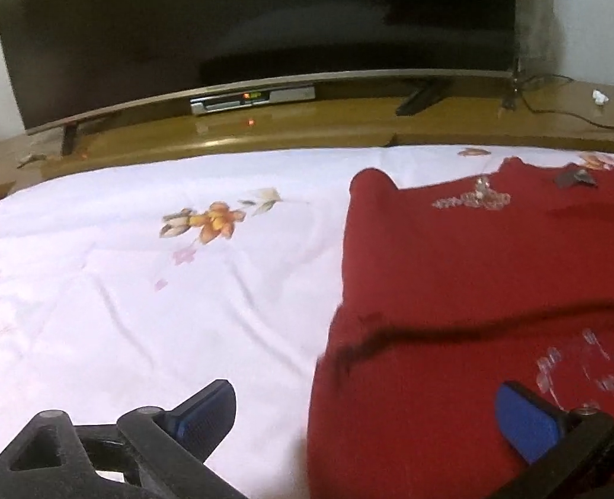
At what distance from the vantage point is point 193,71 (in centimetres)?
85.7

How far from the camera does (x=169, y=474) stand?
0.073 metres

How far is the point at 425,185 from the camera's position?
0.355 metres

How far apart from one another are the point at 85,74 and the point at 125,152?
0.249 metres

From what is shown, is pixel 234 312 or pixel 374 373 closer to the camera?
pixel 374 373

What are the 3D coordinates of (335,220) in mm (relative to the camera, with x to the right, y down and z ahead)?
(22, -22, 341)

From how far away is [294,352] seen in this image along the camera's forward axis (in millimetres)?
238

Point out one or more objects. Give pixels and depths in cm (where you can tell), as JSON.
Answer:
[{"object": "silver set-top box", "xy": [251, 98], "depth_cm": 88.3}, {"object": "long wooden TV table", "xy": [485, 124], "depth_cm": 69.9}, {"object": "black cable", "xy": [610, 127]}, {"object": "dark red knit garment", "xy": [573, 274], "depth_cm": 24.4}]

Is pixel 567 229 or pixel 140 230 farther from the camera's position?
pixel 140 230

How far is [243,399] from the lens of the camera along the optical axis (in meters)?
0.211

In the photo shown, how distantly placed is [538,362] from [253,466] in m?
0.145

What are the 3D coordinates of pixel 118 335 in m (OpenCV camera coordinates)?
(-0.118, 0.051, 0.258)

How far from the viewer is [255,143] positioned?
2.557 feet

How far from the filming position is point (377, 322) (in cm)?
23.5

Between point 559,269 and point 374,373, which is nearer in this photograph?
point 374,373

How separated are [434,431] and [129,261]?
25.1 centimetres

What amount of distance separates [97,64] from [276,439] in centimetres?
96.1

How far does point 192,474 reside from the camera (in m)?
0.073
